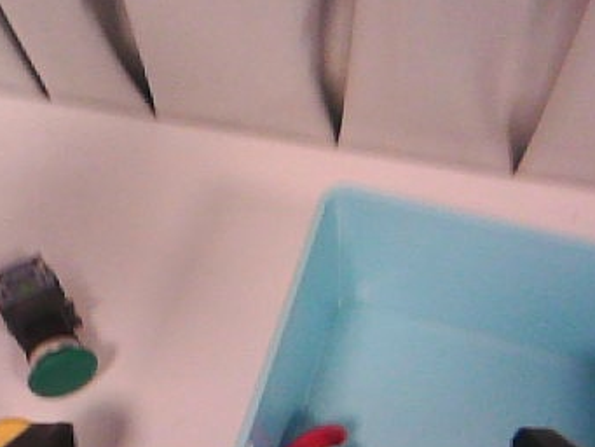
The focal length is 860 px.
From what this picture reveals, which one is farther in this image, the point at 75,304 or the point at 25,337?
the point at 75,304

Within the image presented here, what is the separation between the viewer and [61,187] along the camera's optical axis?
0.571m

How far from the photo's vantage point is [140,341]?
1.661ft

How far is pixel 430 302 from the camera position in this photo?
0.487m

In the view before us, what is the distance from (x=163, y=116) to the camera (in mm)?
598

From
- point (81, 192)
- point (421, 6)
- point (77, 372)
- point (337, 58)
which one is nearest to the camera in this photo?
point (421, 6)

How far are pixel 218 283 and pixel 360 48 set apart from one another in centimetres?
16.4

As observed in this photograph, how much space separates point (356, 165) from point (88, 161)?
7.12 inches

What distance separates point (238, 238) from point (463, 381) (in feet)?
0.548

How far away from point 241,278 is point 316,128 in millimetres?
113

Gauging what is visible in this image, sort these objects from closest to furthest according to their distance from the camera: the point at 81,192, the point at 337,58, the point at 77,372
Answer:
the point at 77,372 < the point at 337,58 < the point at 81,192

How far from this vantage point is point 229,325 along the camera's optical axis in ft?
1.680

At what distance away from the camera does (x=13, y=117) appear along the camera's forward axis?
1.986 ft

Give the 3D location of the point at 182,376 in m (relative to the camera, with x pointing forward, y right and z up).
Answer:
(0.493, -0.067, -0.088)

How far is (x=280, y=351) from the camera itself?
1.300 ft

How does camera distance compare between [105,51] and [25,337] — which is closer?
[25,337]

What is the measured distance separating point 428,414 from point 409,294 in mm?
68

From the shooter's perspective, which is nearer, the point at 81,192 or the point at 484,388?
the point at 484,388

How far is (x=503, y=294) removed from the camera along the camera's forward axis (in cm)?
45.9

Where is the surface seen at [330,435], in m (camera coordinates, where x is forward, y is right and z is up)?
(0.437, 0.017, -0.109)

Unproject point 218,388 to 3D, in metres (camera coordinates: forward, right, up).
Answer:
(0.488, -0.045, -0.095)

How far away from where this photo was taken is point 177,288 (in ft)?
1.728

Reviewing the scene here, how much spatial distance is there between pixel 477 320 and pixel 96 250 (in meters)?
0.239
